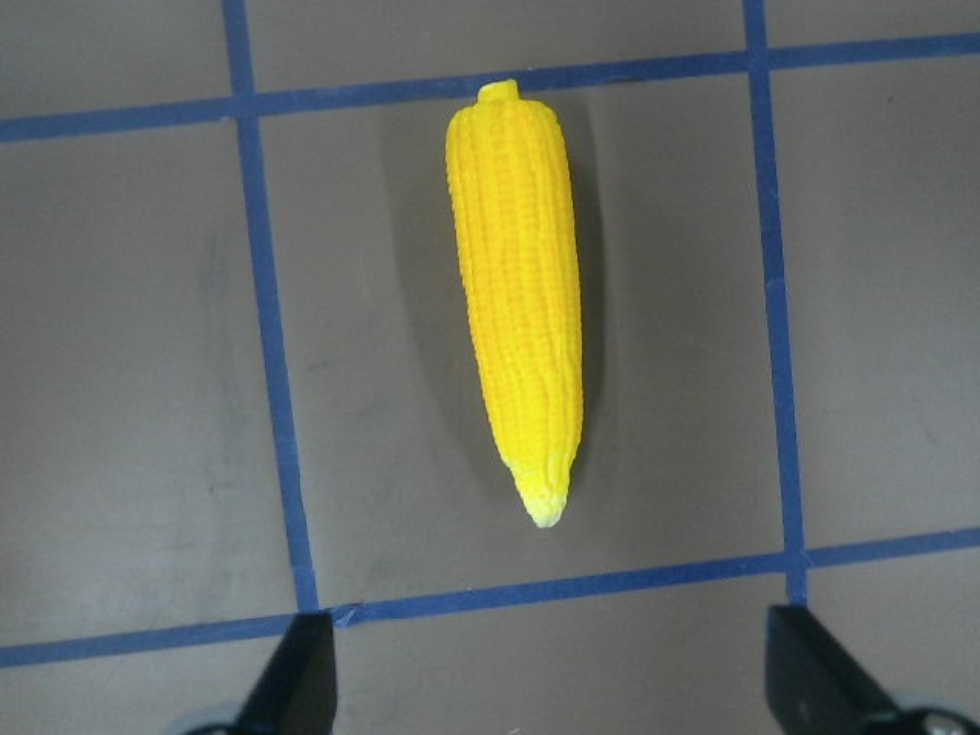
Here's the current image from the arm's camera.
how far ahead along the gripper direction is the corn
A: 13.9 cm B: 30.0 cm C: 6.4 cm
A
Estimate how far the corn sits to the left or right of the gripper tips.
0.2 cm to the left
